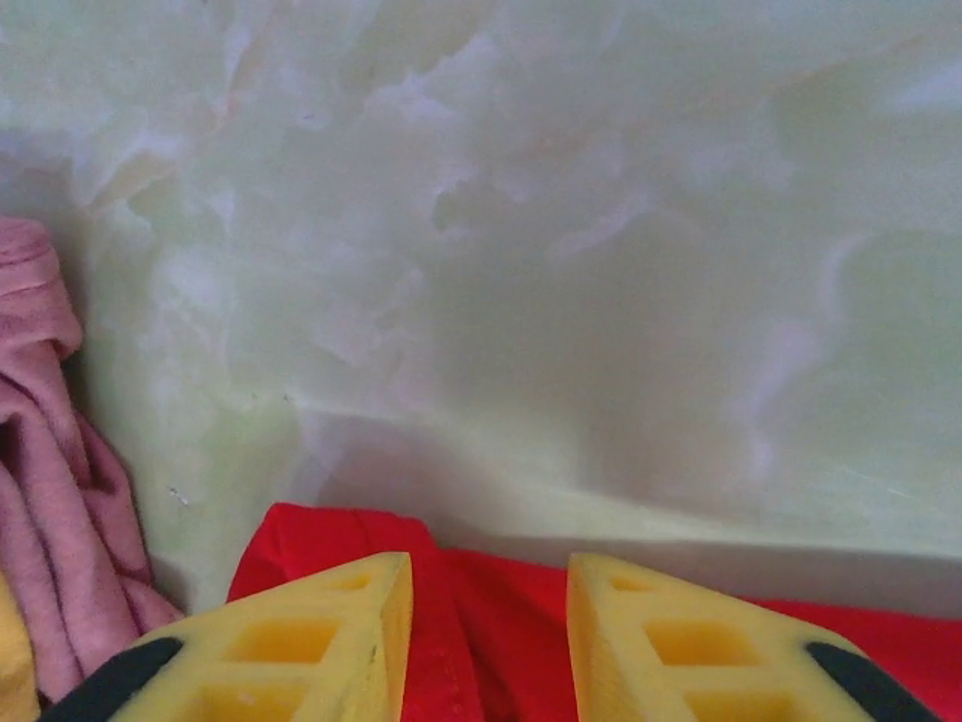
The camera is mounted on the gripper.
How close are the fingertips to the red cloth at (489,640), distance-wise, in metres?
That's about 0.022 metres.
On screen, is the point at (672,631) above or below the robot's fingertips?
In the image, the point at (672,631) is below the robot's fingertips.
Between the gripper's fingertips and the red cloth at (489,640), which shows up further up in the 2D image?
In the 2D image, the gripper's fingertips appear further up.
